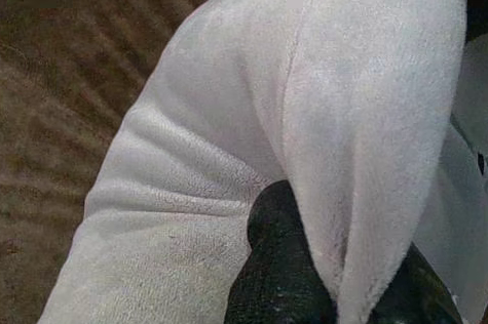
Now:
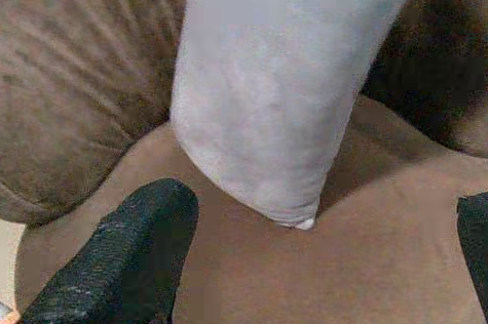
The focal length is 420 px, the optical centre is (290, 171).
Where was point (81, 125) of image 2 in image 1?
hidden
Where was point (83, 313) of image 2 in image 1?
on the gripper
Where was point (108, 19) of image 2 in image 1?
[86, 127]
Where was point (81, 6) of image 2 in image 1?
[49, 126]
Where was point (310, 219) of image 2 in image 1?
hidden
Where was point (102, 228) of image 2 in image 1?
on the gripper
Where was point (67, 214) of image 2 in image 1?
out of view
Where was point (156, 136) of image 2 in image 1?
hidden
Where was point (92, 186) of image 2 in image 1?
hidden
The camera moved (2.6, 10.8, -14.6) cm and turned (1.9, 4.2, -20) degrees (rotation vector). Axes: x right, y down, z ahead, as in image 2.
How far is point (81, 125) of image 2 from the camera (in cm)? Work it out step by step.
Match in image 1: hidden, so can't triangulate
Estimated depth ≈ 66.0 cm
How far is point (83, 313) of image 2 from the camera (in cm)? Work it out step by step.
Match in image 1: it moves with the camera, so can't triangulate
Estimated depth ≈ 5.7 cm
